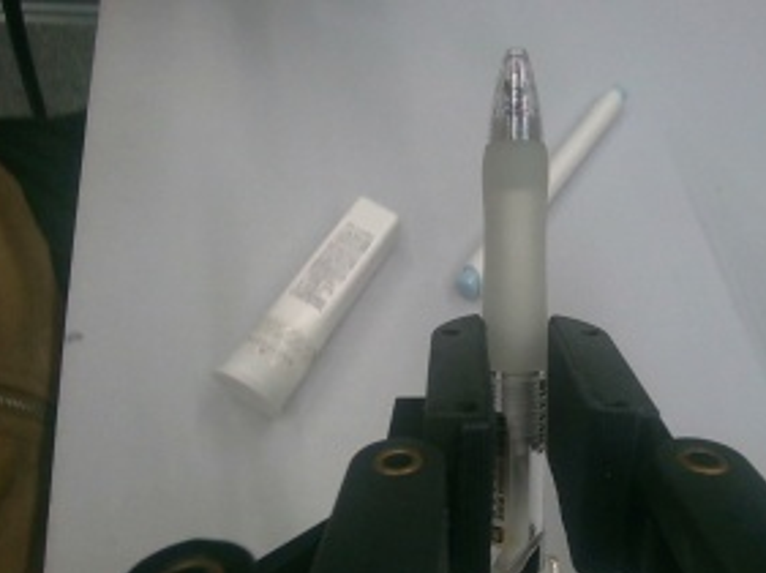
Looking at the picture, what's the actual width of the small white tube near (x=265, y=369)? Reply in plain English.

Looks like 0.021 m.

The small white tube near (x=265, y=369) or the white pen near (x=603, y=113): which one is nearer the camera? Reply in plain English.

The small white tube is closest.

